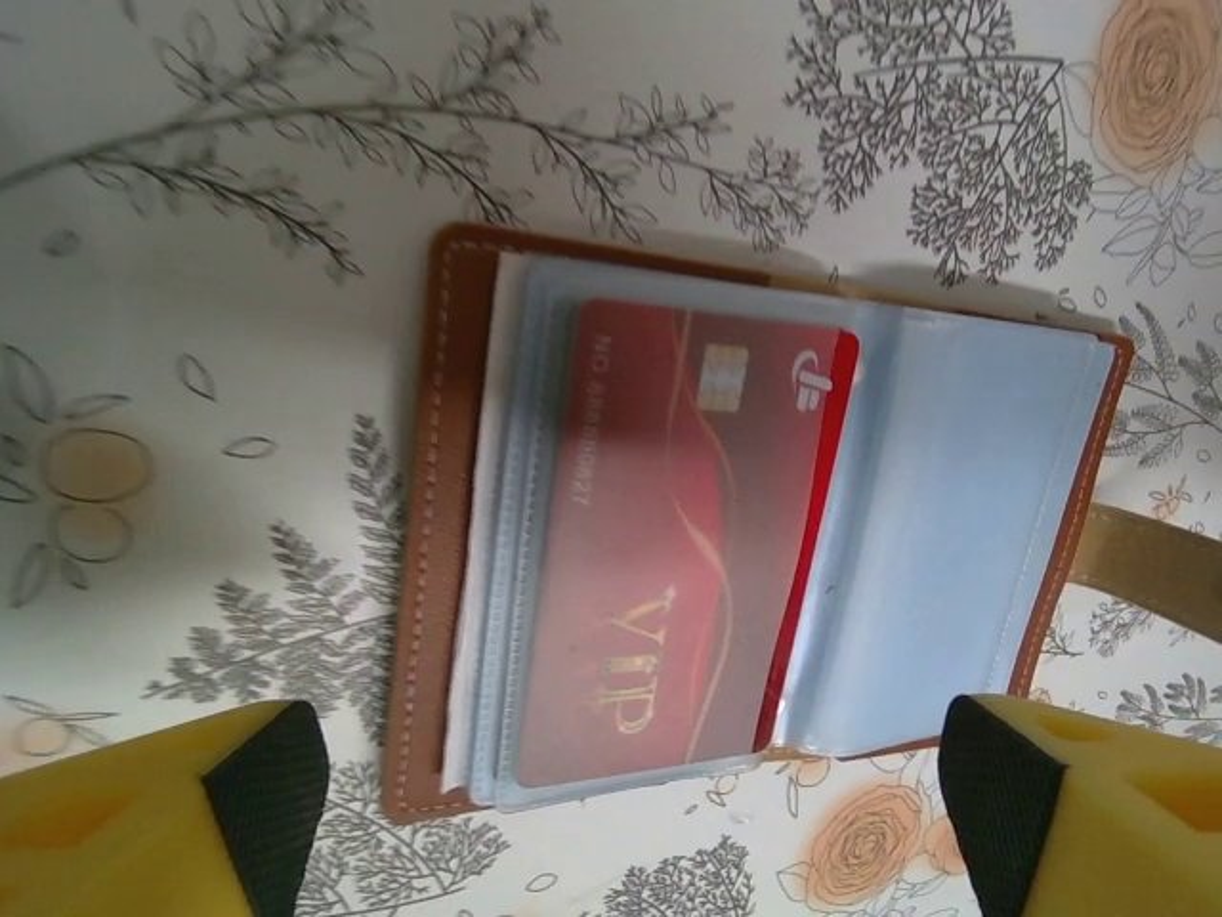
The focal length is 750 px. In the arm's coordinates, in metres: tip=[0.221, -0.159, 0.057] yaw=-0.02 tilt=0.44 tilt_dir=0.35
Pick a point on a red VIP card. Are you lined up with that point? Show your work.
Red VIP card: at (701, 421)
Going straight down, the gripper lands at: (548, 615)
Error right in the picture ≈ 0.027 m
Error up in the picture ≈ 0.031 m
Picture right, in the arm's axes = (cos(yaw), sin(yaw)) = (cos(-0.02), sin(-0.02)) = (1.000, -0.020)
Picture up, in the arm's axes = (-sin(yaw), cos(yaw)) = (0.020, 1.000)
Move = error right * picture right + error up * picture up = 0.027 * (1.000, -0.020) + 0.031 * (0.020, 1.000) = (0.028, 0.030) m
New position = tip + move = (0.221, -0.159) + (0.028, 0.030) = (0.249, -0.129) m
Length of the move = sqrt(0.028^2 + 0.030^2) = 0.041 m
Lined up (within 0.02 m)? 0.041 >= 0.02, so no
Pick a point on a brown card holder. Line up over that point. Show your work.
Brown card holder: at (464, 253)
Going straight down, the gripper lands at: (548, 615)
Error right in the picture ≈ -0.008 m
Error up in the picture ≈ 0.058 m
Picture right, in the arm's axes = (cos(yaw), sin(yaw)) = (cos(-0.02), sin(-0.02)) = (1.000, -0.020)
Picture up, in the arm's axes = (-sin(yaw), cos(yaw)) = (0.020, 1.000)
Move = error right * picture right + error up * picture up = -0.008 * (1.000, -0.020) + 0.058 * (0.020, 1.000) = (-0.007, 0.058) m
New position = tip + move = (0.221, -0.159) + (-0.007, 0.058) = (0.214, -0.101) m
Length of the move = sqrt((-0.007)^2 + 0.058^2) = 0.058 m
Already lined up (within 0.02 m)? 0.058 >= 0.02, so no
